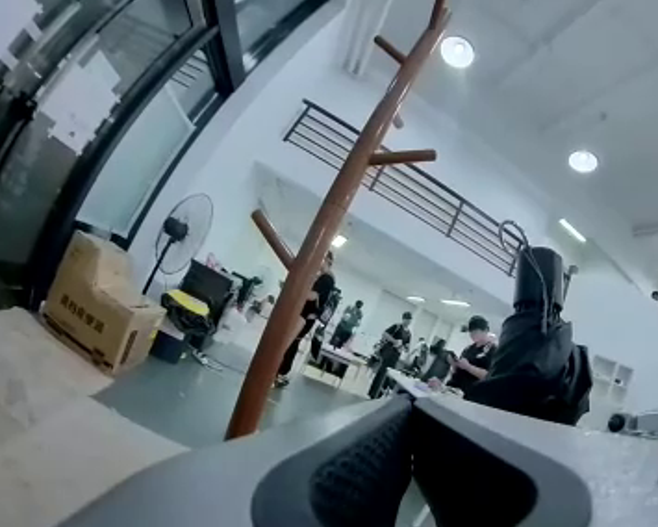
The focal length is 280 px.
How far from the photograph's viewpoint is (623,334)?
275.3 cm

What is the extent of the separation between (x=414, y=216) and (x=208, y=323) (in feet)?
10.44

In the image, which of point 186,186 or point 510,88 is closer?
point 186,186

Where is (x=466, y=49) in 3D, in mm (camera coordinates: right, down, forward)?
(1668, -2928, 2887)

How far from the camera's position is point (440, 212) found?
4.35m

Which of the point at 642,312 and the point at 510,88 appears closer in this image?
the point at 642,312

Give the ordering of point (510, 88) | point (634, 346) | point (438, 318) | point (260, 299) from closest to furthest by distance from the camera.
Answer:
point (634, 346) < point (510, 88) < point (438, 318) < point (260, 299)

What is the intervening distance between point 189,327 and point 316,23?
3.69 metres

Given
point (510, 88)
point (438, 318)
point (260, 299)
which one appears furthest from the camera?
point (260, 299)

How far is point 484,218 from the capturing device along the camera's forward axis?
440.2cm

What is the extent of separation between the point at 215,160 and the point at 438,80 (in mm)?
4048

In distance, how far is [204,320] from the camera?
2.40 m

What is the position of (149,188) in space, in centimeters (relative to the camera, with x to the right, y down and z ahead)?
(-175.9, -70.3, 257.9)

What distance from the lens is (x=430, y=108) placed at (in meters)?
4.50

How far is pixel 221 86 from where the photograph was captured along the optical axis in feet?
8.80

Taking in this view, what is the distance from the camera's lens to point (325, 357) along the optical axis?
411.8 centimetres

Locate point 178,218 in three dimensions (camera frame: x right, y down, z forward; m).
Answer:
(-1.362, -0.399, 2.488)

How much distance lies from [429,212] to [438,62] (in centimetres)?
269.5

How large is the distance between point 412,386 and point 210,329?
5.932 ft

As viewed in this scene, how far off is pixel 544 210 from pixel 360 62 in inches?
183.45

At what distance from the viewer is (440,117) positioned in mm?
4505

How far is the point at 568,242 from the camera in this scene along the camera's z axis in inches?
208.59
